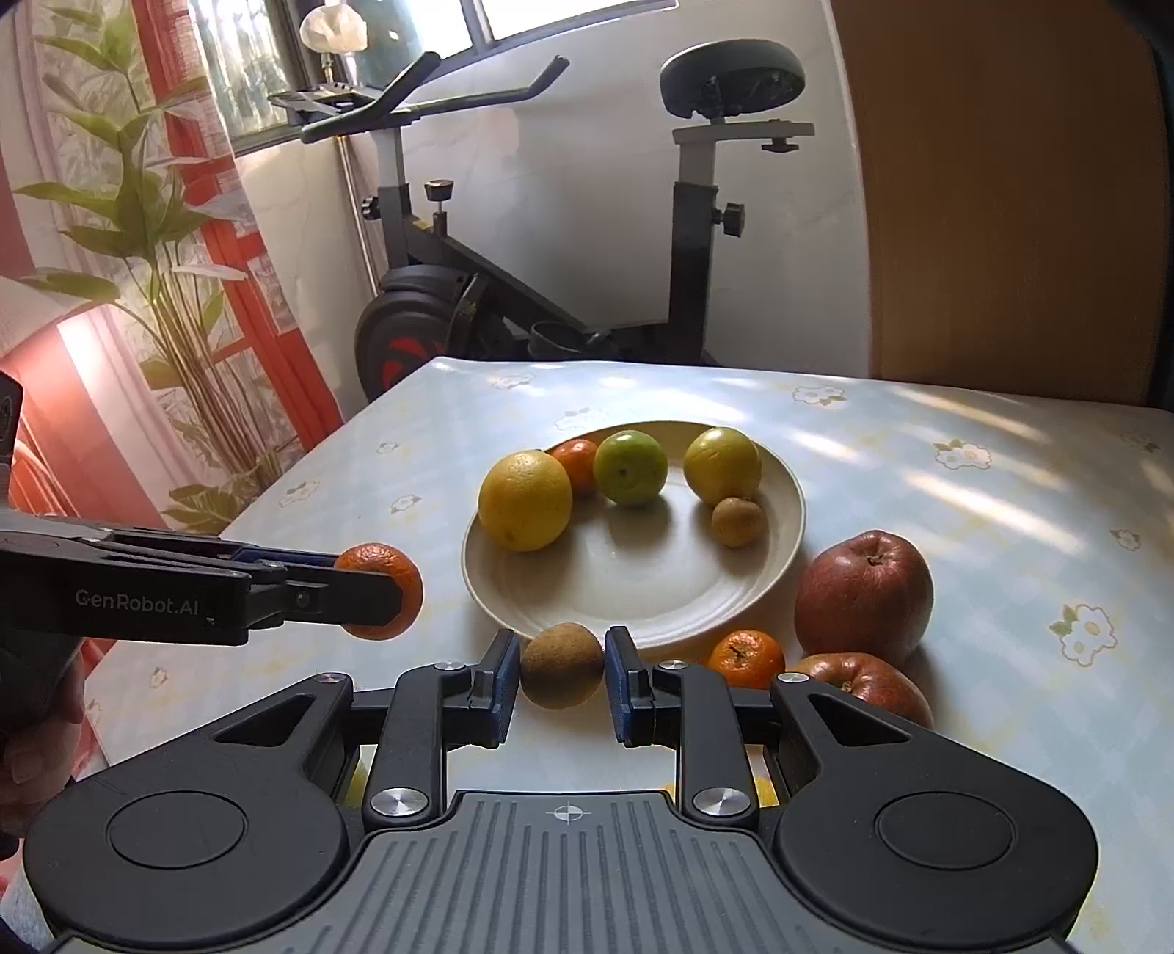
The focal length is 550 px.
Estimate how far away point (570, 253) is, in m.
1.132
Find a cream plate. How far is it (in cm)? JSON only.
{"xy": [650, 568], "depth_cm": 30.4}
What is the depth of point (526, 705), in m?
0.255
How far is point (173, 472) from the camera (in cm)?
68.7
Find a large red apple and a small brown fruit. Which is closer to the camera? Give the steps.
Large red apple: at (866, 594), depth ≈ 19.0 cm
Small brown fruit: at (739, 521), depth ≈ 28.6 cm
Depths: 19.0 < 28.6
Answer: large red apple
